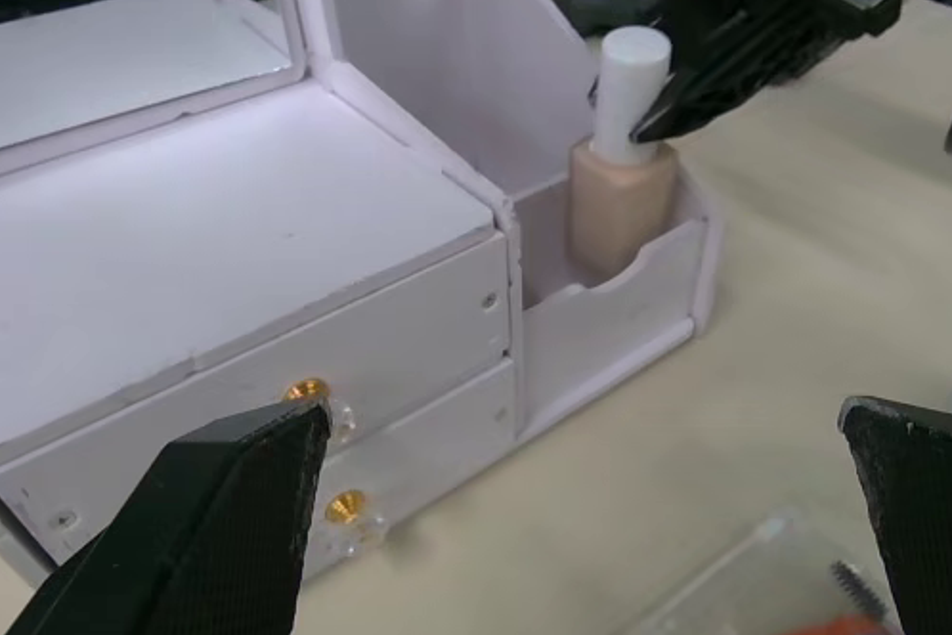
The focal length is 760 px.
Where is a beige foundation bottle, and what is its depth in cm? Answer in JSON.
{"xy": [622, 182], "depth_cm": 30.1}
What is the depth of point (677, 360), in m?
0.361
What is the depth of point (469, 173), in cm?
24.8
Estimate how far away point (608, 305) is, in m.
0.311
